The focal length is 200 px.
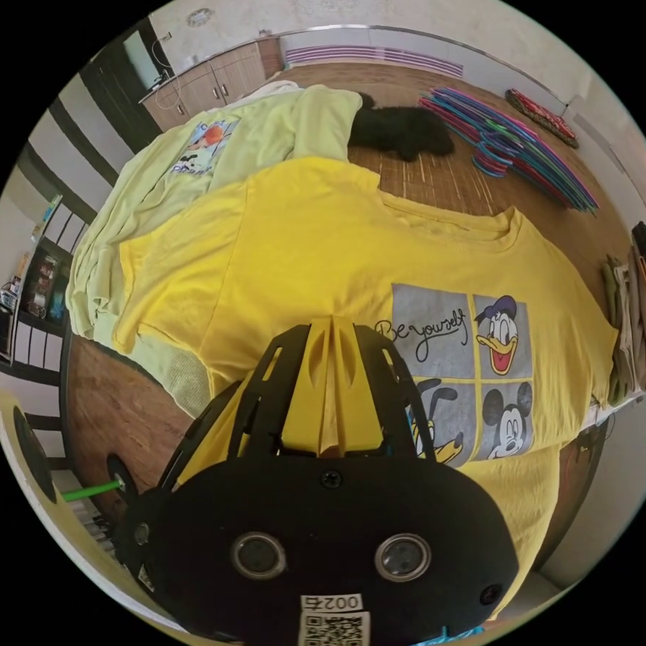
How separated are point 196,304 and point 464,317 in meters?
0.294

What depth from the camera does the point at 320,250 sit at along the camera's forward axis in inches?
8.08

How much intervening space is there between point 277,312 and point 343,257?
9.0cm

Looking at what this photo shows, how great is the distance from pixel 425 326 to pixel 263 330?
0.164m

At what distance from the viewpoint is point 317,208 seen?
0.700 feet

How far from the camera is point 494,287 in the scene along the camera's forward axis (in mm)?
208

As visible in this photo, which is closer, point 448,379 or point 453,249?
point 448,379

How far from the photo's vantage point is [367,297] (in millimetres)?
204

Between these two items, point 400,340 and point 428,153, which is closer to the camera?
point 400,340

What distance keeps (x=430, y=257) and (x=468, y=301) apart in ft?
0.236

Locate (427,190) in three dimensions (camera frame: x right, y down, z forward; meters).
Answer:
(0.176, -0.226, 0.273)

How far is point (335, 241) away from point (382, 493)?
0.215 m

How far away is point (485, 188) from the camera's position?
0.881 ft

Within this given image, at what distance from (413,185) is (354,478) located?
0.391 meters

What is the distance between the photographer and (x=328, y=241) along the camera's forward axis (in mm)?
208

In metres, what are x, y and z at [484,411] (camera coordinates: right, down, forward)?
(0.179, 0.100, 0.169)

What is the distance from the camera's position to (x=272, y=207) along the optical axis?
20.8cm

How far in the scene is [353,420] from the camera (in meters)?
0.065

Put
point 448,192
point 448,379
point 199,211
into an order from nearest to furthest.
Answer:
point 448,379 < point 199,211 < point 448,192

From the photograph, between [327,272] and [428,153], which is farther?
[428,153]

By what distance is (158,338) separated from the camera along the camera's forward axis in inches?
7.20

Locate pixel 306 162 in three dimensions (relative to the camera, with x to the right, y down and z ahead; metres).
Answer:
(-0.024, -0.213, 0.219)

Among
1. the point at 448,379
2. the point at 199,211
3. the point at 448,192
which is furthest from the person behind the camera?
the point at 448,192
